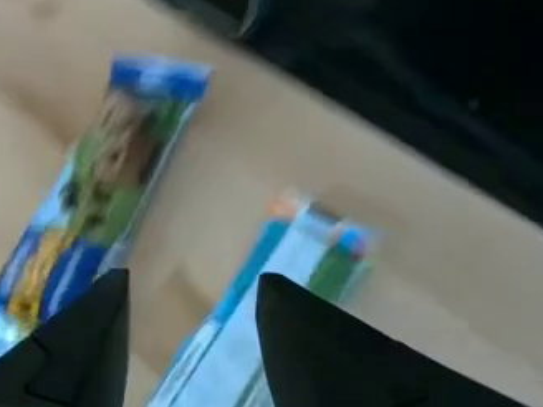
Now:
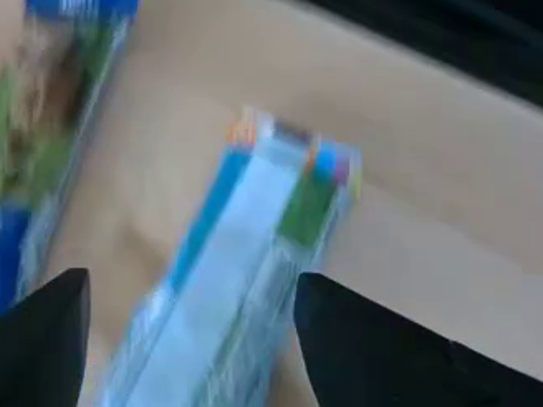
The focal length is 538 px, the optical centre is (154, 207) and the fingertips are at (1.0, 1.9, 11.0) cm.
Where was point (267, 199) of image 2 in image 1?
[298, 264]
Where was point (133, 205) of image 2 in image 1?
[186, 257]
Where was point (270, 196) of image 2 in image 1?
[301, 262]
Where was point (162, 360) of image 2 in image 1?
[203, 377]
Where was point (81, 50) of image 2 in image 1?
[155, 123]
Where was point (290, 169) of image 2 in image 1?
[319, 243]
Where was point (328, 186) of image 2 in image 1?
[349, 260]
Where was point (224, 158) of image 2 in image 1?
[265, 226]
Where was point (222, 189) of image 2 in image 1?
[263, 252]
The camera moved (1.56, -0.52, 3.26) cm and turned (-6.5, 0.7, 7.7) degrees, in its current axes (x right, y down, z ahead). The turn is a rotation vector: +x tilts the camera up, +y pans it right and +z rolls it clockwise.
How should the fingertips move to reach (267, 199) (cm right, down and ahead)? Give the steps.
In image 1: (298, 264)
Lens distortion: small
With the camera's turn undone = (298, 264) rotated by (6.5, -0.7, -7.7) degrees = (293, 184)
Shift in x = 293 − 267 = 26 px
Pixels from centre = 293 − 154 = 139 px
Depth = (focal length × move right − pixels from centre × move ahead) ÷ shift = (538 × 1.56 − 139 × 3.26) ÷ 26 = (839.28 − 453.14) ÷ 26 = 386.14 ÷ 26 = 14.9 cm
Right of the camera = (x − centre x) × depth ÷ focal length = (267 − 154) × 14.9 ÷ 538 = 3.1 cm
Down from the camera = (y − centre y) × depth ÷ focal length = (199 − 207) × 14.9 ÷ 538 = -0.2 cm
From the fingertips = (right, down, depth) − fingertips = (3.1, -0.2, 14.9) − (1.0, 1.9, 11.0) = (2.1, -2.1, 3.9) cm
Between the fingers? no
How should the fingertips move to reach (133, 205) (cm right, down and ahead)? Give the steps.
In image 1: (186, 257)
Lens distortion: small
With the camera's turn undone = (186, 257) rotated by (6.5, -0.7, -7.7) degrees = (182, 192)
Shift in x = 182 − 133 = 49 px
Pixels from centre = 182 − 154 = 28 px
Depth = (focal length × move right − pixels from centre × move ahead) ÷ shift = (538 × 1.56 − 28 × 3.26) ÷ 49 = (839.28 − 91.28) ÷ 49 = 748 ÷ 49 = 15.3 cm
Right of the camera = (x − centre x) × depth ÷ focal length = (133 − 154) × 15.3 ÷ 538 = -0.6 cm
Down from the camera = (y − centre y) × depth ÷ focal length = (205 − 207) × 15.3 ÷ 538 = -0.1 cm
From the fingertips = (right, down, depth) − fingertips = (-0.6, -0.1, 15.3) − (1.0, 1.9, 11.0) = (-1.6, -2.0, 4.3) cm
Between the fingers? no
